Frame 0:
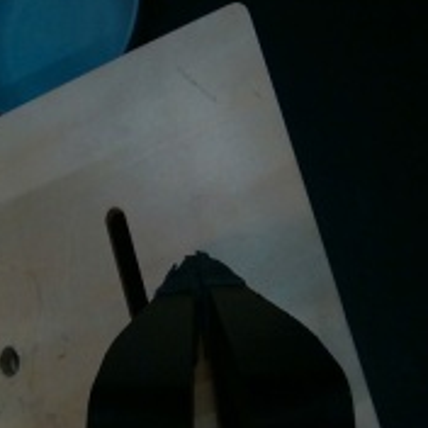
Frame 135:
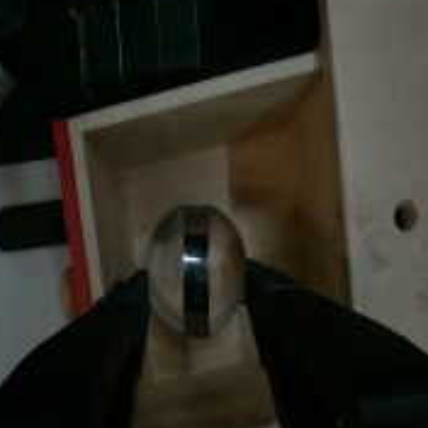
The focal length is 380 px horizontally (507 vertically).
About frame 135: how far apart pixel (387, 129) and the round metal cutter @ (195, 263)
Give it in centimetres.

Roughly 8 centimeters

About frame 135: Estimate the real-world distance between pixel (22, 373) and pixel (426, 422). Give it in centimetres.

Roughly 8 centimeters

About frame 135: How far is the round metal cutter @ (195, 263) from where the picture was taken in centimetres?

Roughly 15 centimeters

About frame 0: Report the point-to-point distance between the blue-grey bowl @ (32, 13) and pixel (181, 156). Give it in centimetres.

Roughly 20 centimeters

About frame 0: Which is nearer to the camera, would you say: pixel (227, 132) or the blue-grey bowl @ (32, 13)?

Pixel (227, 132)

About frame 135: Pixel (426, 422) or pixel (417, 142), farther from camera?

Pixel (417, 142)

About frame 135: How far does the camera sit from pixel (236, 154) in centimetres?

Roughly 26 centimeters

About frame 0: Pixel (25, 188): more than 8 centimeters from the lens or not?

Yes

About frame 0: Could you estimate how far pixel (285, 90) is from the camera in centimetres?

Roughly 28 centimeters

